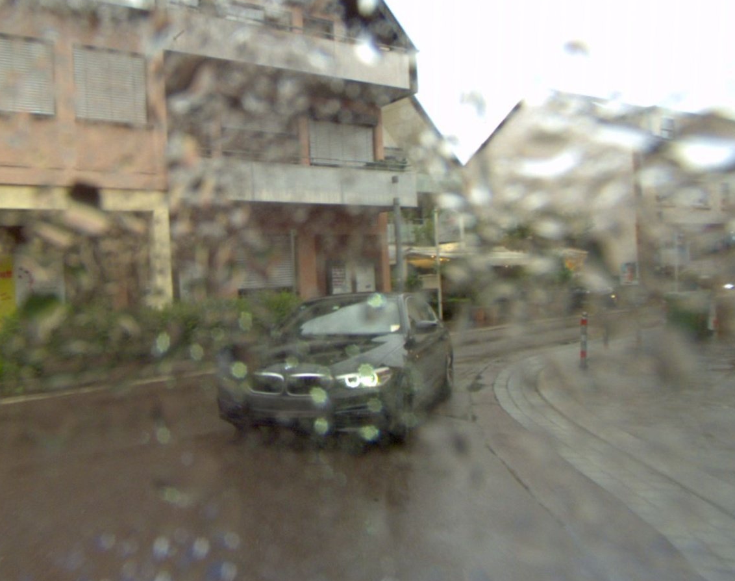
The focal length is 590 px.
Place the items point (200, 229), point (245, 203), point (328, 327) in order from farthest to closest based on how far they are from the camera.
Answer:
point (200, 229) → point (245, 203) → point (328, 327)

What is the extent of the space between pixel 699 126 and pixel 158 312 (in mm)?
31796

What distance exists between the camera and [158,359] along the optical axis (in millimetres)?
10593

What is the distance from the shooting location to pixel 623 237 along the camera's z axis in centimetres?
3223

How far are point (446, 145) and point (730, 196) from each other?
46.4ft

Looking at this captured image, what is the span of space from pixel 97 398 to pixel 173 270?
20.0ft

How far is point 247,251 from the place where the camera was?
16.7 m

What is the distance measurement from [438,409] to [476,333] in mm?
11118

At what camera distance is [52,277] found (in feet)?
41.6

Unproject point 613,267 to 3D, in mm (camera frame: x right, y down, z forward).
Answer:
(10642, -1040, 32562)

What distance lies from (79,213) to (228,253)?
5.75 meters

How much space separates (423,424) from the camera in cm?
775

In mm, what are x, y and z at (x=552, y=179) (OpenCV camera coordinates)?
(8560, -5639, 34372)

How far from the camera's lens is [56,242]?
12643 millimetres

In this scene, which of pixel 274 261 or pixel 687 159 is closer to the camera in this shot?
pixel 274 261

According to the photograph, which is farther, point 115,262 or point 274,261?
point 274,261

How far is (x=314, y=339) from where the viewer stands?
27.3 feet

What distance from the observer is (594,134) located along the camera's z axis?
32938mm

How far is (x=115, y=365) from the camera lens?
10007 millimetres

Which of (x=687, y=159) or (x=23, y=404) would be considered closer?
(x=23, y=404)

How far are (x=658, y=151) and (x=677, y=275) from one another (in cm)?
570

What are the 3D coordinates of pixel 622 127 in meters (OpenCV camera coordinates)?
(10.78, -7.39, 32.01)

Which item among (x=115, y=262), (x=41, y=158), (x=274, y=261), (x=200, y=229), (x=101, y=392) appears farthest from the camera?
(x=274, y=261)
